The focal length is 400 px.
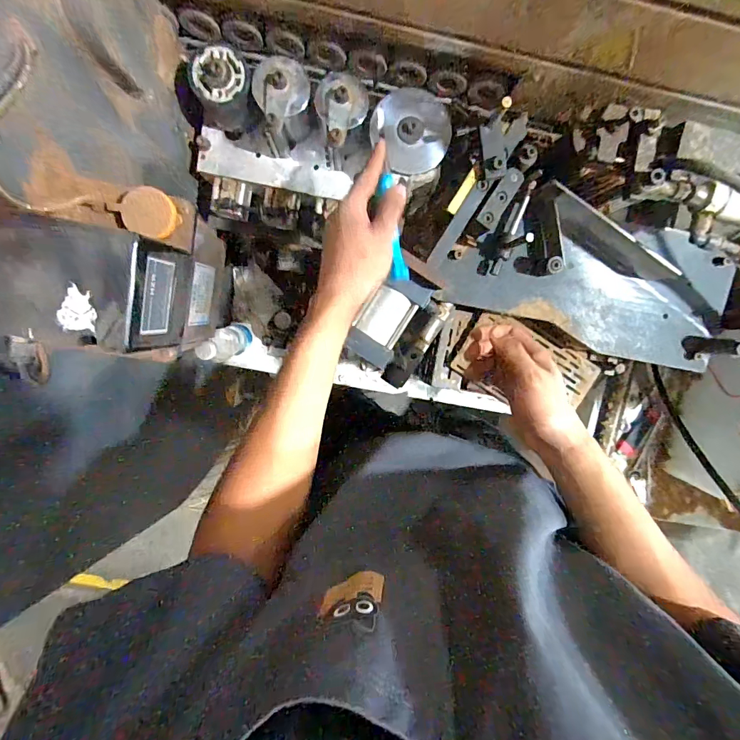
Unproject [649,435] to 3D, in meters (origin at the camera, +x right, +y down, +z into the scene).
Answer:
(0.655, 0.154, 0.940)

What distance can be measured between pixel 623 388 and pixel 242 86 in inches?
33.74

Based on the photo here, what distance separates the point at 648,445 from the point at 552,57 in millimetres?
865

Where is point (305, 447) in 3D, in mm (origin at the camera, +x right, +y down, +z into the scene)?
(-64, 77, 400)

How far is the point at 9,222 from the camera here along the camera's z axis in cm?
26.4

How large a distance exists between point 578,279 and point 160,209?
0.532 meters

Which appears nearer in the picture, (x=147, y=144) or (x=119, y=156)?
(x=119, y=156)

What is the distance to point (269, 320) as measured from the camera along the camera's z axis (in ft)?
2.636

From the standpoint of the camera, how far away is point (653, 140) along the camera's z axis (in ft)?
1.441

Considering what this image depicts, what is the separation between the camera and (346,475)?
15.30 inches

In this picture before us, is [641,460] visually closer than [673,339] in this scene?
No

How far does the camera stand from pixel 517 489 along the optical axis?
36.0 centimetres

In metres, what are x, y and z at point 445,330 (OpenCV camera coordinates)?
(0.121, -0.064, 0.646)

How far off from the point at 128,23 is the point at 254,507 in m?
0.448

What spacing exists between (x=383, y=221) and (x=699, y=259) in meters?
0.497

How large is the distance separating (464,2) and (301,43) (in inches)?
7.58

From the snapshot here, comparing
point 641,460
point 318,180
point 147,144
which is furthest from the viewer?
point 641,460

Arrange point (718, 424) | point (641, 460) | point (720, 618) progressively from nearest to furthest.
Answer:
point (720, 618) → point (718, 424) → point (641, 460)

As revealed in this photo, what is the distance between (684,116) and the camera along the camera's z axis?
451mm

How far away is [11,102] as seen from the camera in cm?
27.6

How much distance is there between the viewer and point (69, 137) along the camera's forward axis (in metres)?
0.334

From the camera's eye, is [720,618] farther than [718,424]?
No

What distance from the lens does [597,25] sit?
1.263ft
